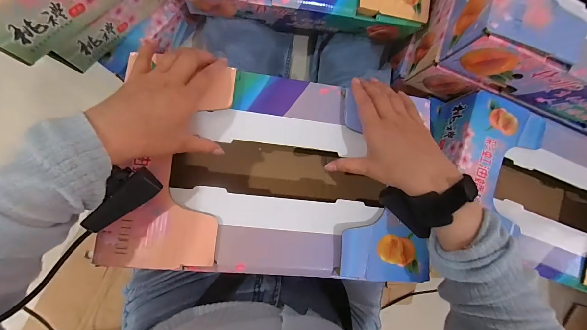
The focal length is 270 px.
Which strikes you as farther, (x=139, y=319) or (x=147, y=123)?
(x=139, y=319)

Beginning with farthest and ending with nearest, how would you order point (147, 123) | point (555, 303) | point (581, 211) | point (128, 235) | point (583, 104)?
1. point (555, 303)
2. point (581, 211)
3. point (583, 104)
4. point (128, 235)
5. point (147, 123)

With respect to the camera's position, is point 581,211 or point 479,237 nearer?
point 479,237

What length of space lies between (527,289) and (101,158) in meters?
0.395

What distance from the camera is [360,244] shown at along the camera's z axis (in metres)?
0.337

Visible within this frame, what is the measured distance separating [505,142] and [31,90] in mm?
896

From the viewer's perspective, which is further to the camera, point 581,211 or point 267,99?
point 581,211

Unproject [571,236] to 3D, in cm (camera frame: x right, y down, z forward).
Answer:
(46.6, 11.9, 46.1)

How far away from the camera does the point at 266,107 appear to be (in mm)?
361

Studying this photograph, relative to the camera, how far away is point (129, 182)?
257mm

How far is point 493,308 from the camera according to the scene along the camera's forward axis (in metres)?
0.260

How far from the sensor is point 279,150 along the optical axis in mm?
439

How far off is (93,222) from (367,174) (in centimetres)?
28.5

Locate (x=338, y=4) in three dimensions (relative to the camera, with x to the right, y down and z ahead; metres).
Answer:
(0.071, -0.255, 0.437)

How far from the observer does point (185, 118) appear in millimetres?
281

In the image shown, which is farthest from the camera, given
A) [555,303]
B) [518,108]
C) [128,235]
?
[555,303]

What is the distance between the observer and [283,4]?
0.421m

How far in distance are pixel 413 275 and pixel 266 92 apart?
0.988 feet

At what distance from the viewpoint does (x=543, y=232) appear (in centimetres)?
45.2

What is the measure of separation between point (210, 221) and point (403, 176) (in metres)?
0.221

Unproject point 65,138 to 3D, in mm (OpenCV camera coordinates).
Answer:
(-178, -21, 215)

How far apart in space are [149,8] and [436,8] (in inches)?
19.60

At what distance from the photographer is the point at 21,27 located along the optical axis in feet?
0.998
